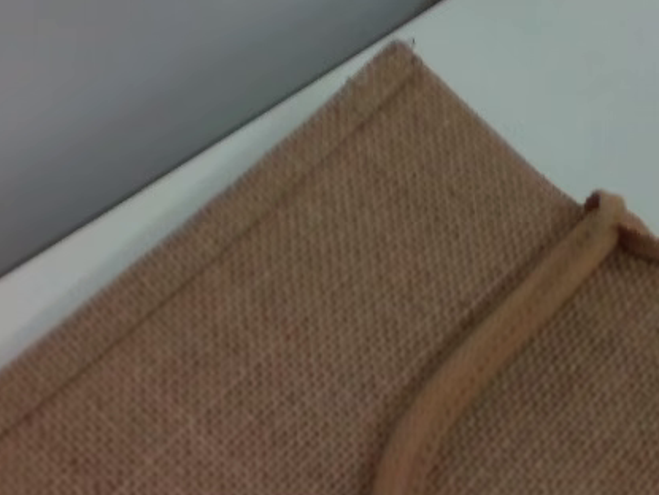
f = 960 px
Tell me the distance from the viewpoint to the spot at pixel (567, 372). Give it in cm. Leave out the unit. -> 29.6
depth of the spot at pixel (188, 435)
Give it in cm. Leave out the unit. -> 27.6
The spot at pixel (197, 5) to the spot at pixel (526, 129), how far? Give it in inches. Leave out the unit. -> 4.9
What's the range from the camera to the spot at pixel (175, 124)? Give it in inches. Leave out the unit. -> 14.7
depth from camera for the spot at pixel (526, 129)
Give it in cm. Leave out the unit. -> 35.4
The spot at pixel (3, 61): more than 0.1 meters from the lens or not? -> yes
